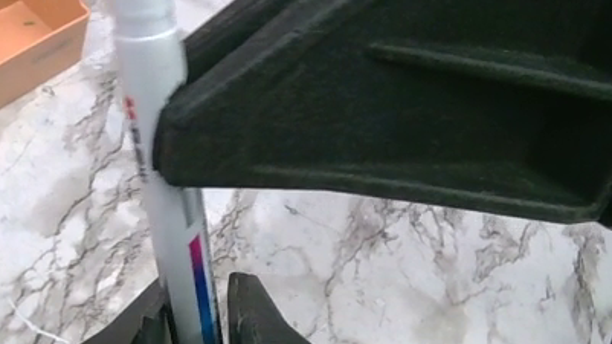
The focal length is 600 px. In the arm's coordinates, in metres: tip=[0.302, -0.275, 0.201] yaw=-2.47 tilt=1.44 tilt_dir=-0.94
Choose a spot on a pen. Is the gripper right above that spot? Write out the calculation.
Pen: at (145, 35)
Going straight down, the gripper lands at: (202, 287)
Gap right in the picture: about -0.029 m
Gap up in the picture: about 0.002 m
Picture right, in the arm's axes = (cos(yaw), sin(yaw)) = (cos(-2.47), sin(-2.47)) = (-0.783, -0.622)
Picture up, in the arm's axes = (-sin(yaw), cos(yaw)) = (0.622, -0.783)
Move = gap right * picture right + gap up * picture up = -0.029 * (-0.783, -0.622) + 0.002 * (0.622, -0.783) = (0.024, 0.016) m
Goal = tip + move = (0.302, -0.275) + (0.024, 0.016) = (0.326, -0.259) m
Distance to move = sqrt(0.024^2 + 0.016^2) = 0.029 m
Lined up (within 0.02 m)? 0.029 >= 0.02, so no
